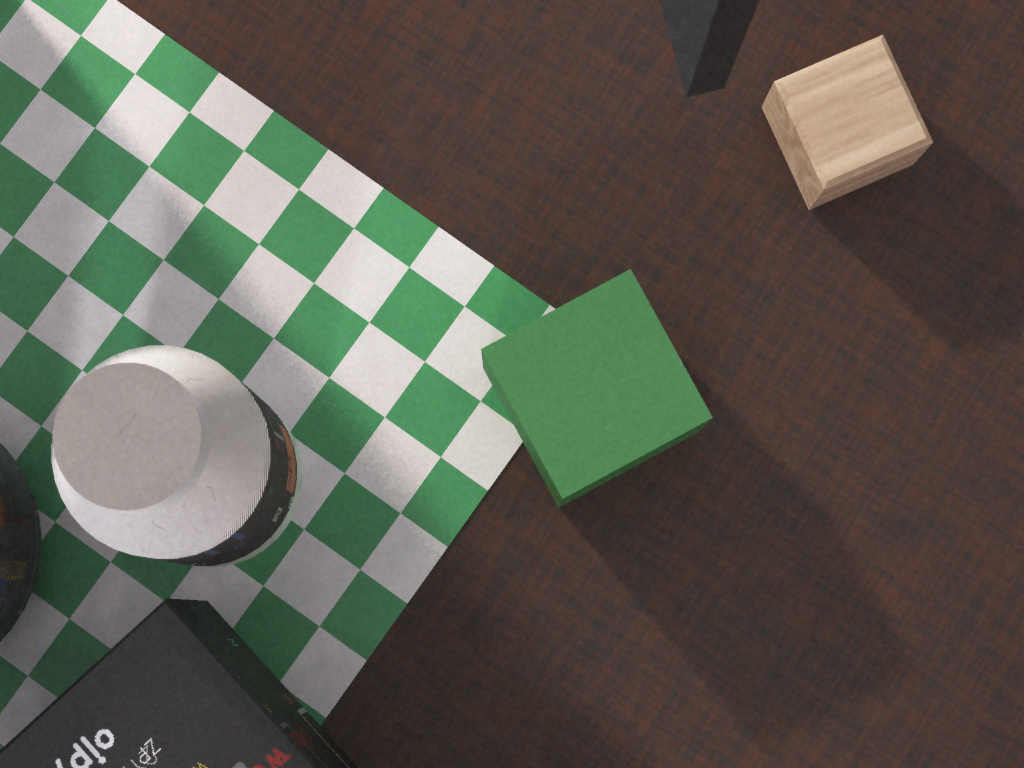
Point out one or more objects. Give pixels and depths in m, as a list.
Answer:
- bottle (174, 459): 0.435 m

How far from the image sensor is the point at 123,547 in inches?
18.47

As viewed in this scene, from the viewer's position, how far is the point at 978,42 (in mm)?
574

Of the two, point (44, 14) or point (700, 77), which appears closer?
point (700, 77)

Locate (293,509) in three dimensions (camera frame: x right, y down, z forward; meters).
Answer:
(-0.056, 0.032, 0.555)

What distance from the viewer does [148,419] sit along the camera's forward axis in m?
0.436

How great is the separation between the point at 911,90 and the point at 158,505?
245mm

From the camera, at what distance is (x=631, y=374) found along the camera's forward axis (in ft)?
1.714

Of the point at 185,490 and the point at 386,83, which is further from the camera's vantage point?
the point at 386,83

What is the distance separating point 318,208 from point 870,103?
14.5 centimetres

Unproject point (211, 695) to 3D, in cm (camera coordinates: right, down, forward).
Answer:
(-6.8, 7.0, 48.7)

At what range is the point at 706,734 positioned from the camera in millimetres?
555

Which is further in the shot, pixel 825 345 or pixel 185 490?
pixel 825 345

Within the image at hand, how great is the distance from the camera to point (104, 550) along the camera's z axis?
1.834ft

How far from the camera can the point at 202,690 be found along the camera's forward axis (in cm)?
48.7

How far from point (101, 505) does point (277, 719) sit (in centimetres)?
8.1

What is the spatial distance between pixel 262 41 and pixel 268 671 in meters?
0.166

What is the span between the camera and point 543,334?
1.717 feet
